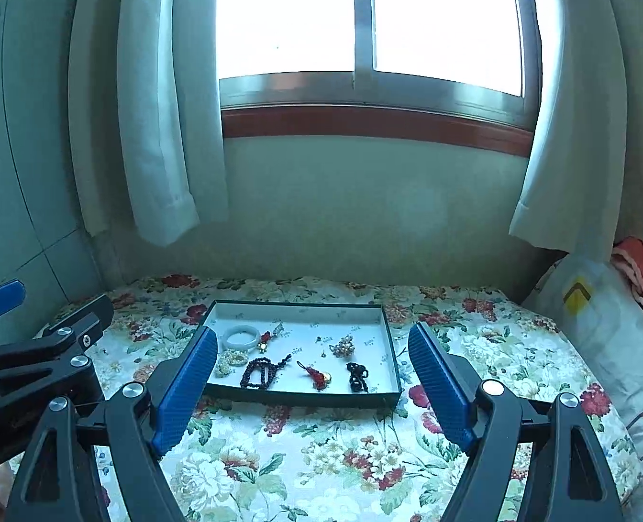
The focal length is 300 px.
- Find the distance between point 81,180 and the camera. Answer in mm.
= 532
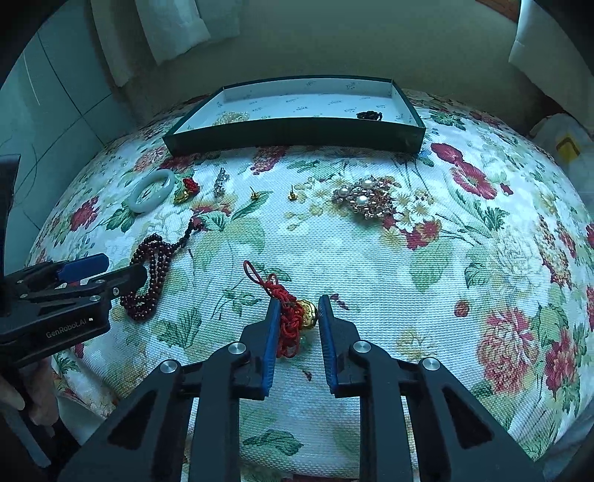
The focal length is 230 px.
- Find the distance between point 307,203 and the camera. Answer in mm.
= 189
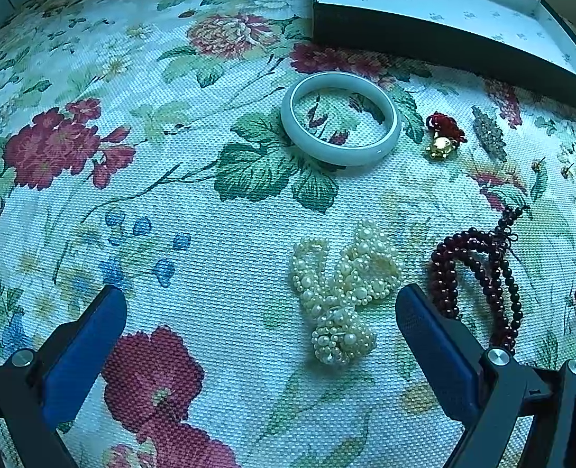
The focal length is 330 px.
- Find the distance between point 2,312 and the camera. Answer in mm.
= 123
